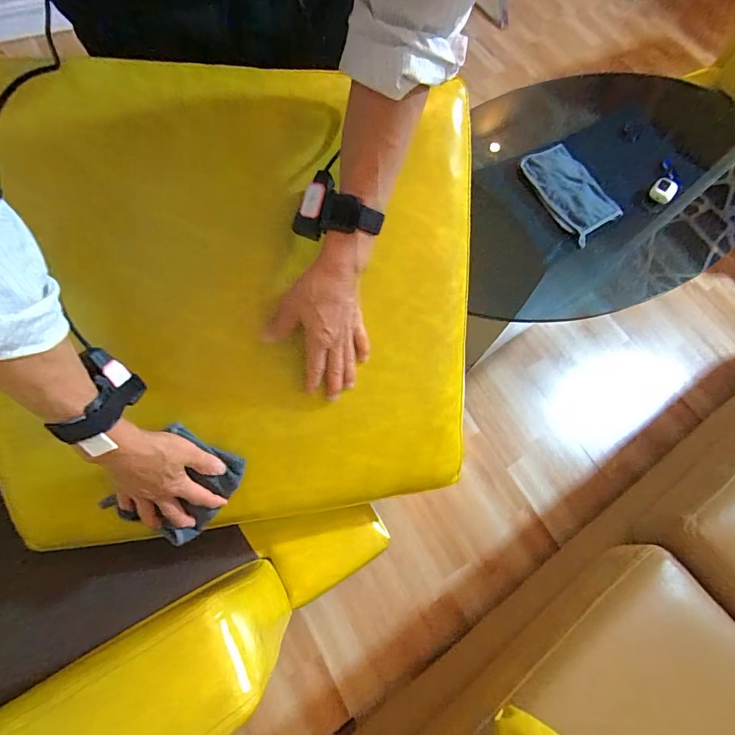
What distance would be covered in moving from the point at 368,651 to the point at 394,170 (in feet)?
3.046

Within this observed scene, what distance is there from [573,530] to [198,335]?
3.310ft

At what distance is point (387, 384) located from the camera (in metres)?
0.563

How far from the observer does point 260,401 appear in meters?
0.529

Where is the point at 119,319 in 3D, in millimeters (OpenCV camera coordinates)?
(-294, -57, 484)

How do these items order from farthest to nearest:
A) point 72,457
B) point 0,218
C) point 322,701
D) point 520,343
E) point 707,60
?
point 707,60 > point 520,343 > point 322,701 > point 72,457 > point 0,218

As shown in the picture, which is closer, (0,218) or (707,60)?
(0,218)

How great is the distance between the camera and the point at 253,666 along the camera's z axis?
1.115 ft

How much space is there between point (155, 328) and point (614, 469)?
1.180 metres

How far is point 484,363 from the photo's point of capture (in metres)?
1.186

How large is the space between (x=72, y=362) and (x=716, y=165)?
287.7cm

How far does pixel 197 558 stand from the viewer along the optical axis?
703 millimetres

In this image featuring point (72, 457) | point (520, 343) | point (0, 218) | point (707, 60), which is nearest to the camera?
point (0, 218)

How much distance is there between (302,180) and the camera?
0.475 meters

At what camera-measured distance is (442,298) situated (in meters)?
0.547

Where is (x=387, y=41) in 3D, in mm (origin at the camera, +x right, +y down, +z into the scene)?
(16, -271, 339)

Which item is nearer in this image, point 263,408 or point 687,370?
point 263,408

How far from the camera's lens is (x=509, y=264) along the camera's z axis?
895mm

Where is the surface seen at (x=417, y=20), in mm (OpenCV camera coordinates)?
(40, -278, 327)

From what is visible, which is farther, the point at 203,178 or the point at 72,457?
the point at 72,457

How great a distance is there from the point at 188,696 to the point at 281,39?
2.101 ft

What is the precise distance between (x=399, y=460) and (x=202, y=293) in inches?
13.70

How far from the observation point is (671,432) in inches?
44.57
